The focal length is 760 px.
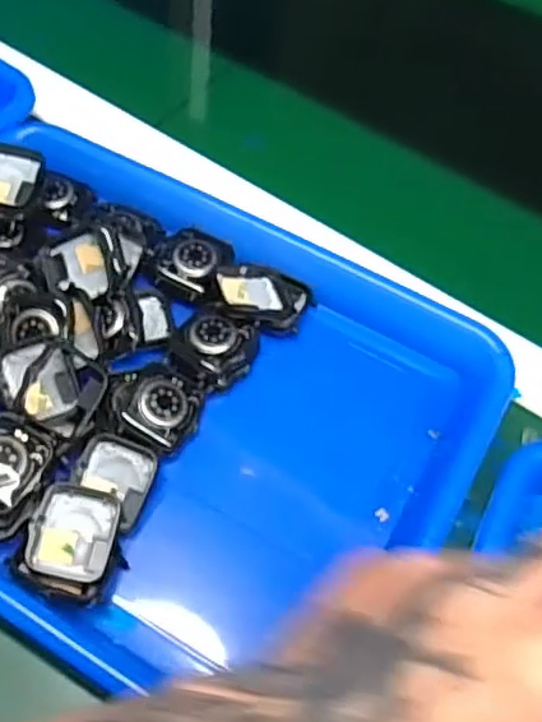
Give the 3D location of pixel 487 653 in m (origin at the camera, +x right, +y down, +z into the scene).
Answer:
(0.057, 0.079, 0.211)

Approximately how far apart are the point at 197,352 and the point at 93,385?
0.187 ft

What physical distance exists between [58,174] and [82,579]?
9.68 inches

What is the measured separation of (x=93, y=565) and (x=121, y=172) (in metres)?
0.245

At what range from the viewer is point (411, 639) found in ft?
0.709

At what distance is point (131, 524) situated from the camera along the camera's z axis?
354 mm

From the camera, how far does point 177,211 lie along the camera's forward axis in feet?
1.529

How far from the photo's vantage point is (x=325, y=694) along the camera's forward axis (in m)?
0.220

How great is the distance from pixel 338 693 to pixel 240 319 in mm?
228

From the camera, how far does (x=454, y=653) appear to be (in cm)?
21.2

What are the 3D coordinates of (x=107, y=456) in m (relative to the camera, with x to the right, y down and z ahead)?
(-0.080, 0.047, 0.367)

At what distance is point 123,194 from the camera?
464 millimetres

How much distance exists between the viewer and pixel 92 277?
0.409 meters

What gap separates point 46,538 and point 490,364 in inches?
9.34

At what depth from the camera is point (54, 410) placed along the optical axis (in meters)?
0.376

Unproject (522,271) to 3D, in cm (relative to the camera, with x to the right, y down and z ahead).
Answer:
(16.2, -5.9, 51.5)

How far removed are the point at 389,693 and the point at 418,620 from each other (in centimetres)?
2.1

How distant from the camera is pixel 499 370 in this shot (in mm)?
401
